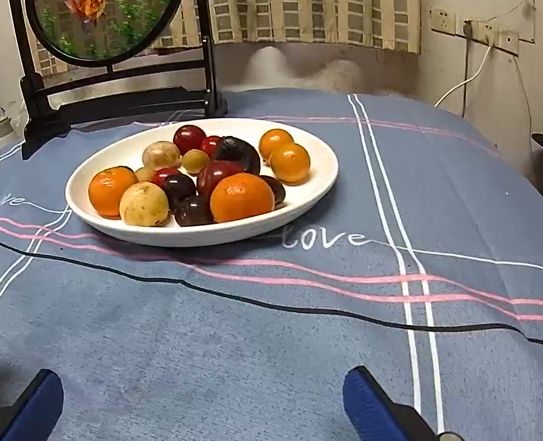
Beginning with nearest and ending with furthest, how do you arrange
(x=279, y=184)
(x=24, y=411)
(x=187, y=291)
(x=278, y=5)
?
(x=24, y=411), (x=187, y=291), (x=279, y=184), (x=278, y=5)

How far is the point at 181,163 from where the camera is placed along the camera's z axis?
34.3 centimetres

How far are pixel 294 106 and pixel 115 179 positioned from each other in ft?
1.185

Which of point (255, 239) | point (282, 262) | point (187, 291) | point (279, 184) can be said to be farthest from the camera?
point (279, 184)

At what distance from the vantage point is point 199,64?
0.486 meters

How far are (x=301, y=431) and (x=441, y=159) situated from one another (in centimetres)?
34.9

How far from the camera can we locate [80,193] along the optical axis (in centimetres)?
28.3

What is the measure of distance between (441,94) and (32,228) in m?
1.177

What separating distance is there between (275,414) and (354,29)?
3.170ft

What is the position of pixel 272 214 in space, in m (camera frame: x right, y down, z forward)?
(0.001, -0.004, 0.227)

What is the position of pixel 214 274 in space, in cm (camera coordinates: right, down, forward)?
(-3.8, 3.6, 22.2)

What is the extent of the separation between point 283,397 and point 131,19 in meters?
0.549

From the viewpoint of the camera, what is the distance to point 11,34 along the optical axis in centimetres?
105.2

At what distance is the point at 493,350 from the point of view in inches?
6.25

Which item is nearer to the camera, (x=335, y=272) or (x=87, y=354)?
(x=87, y=354)

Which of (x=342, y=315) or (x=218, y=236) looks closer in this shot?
(x=342, y=315)

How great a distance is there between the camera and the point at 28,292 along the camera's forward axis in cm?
20.7

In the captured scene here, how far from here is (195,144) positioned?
0.370 metres

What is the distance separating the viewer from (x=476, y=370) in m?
0.151

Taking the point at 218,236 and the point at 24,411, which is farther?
the point at 218,236

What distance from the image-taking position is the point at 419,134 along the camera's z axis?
1.435 feet

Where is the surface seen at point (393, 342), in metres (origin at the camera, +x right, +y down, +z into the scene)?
(0.069, 0.063, 0.173)

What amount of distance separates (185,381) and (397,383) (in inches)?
4.28
